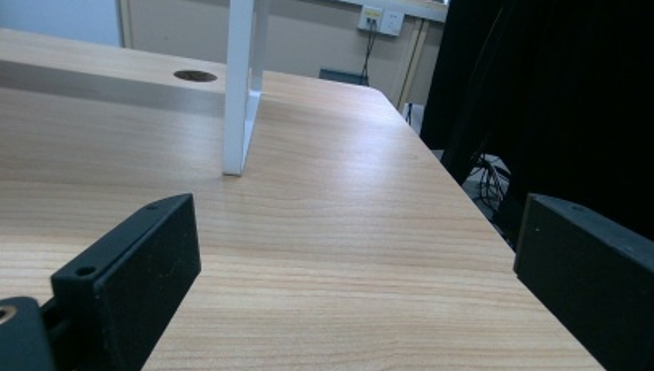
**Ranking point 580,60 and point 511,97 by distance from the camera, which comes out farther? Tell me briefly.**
Probably point 511,97.

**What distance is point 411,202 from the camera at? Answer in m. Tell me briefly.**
Roughly 0.230 meters from the viewpoint.

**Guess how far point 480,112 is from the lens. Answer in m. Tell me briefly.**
Roughly 1.215 meters from the viewpoint.

